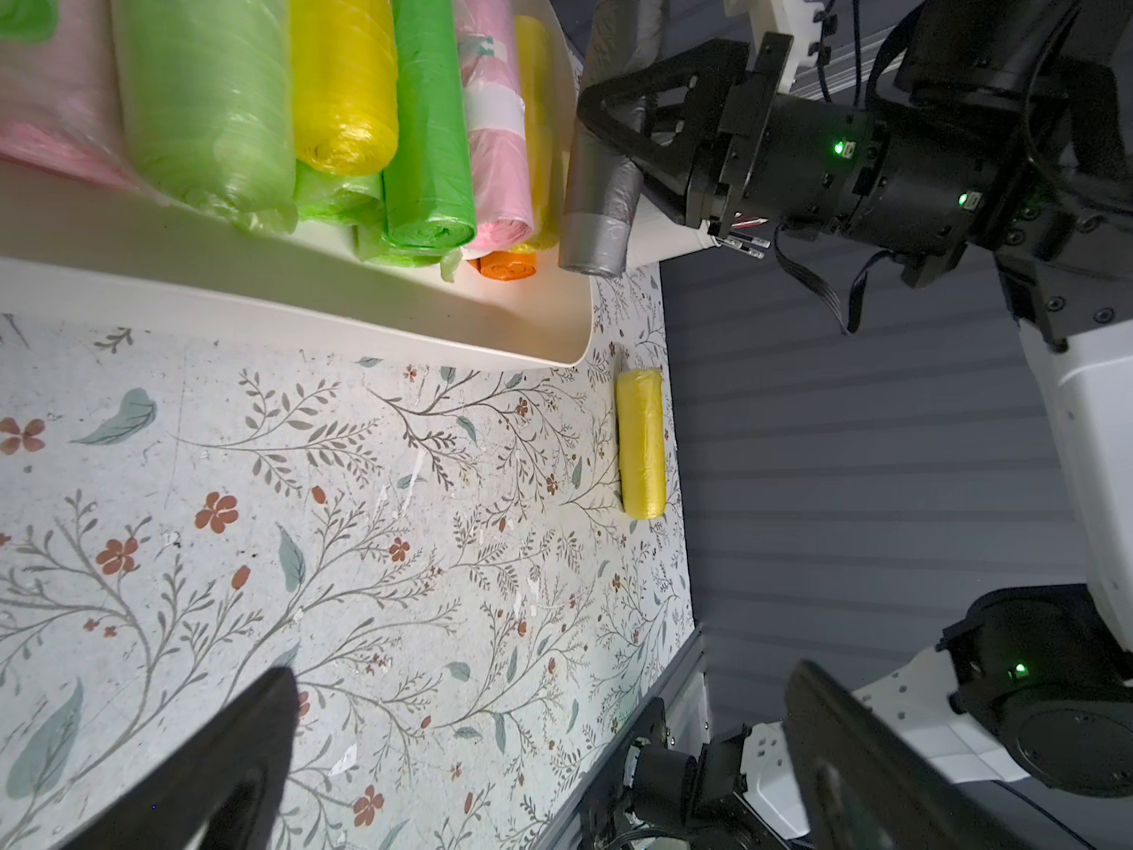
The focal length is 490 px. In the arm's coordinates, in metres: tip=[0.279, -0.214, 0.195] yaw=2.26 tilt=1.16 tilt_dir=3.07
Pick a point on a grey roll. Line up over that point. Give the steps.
Grey roll: pixel (633, 2)
Going straight down, the gripper lands at: (145, 621)
Error right in the picture ≈ 0.104 m
Error up in the picture ≈ 0.279 m
Picture right, in the arm's axes = (cos(yaw), sin(yaw)) = (cos(2.26), sin(2.26)) = (-0.636, 0.772)
Picture up, in the arm's axes = (-sin(yaw), cos(yaw)) = (-0.772, -0.636)
Move = error right × picture right + error up × picture up = 0.104 × (-0.636, 0.772) + 0.279 × (-0.772, -0.636) = (-0.282, -0.097) m
Goal = tip + move = (0.279, -0.214) + (-0.282, -0.097) = (-0.003, -0.311) m
Length of the move = √((-0.282)² + (-0.097)²) = 0.298 m
Lined up to begin with (within 0.02 m)? 0.298 ≥ 0.02, so no
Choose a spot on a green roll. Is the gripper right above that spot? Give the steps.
Green roll: pixel (198, 23)
Going straight down, the gripper lands at: (145, 621)
Error right in the picture ≈ -0.047 m (as if seen from straight overhead; perspective puts the point's pixel right of the landing spot)
Error up in the picture ≈ 0.163 m
Picture right, in the arm's axes = (cos(yaw), sin(yaw)) = (cos(2.26), sin(2.26)) = (-0.636, 0.772)
Picture up, in the arm's axes = (-sin(yaw), cos(yaw)) = (-0.772, -0.636)
Move = error right × picture right + error up × picture up = -0.047 × (-0.636, 0.772) + 0.163 × (-0.772, -0.636) = (-0.096, -0.140) m
Goal = tip + move = (0.279, -0.214) + (-0.096, -0.140) = (0.183, -0.354) m
Length of the move = √((-0.096)² + (-0.140)²) = 0.170 m
Lined up (within 0.02 m)? 0.170 ≥ 0.02, so no
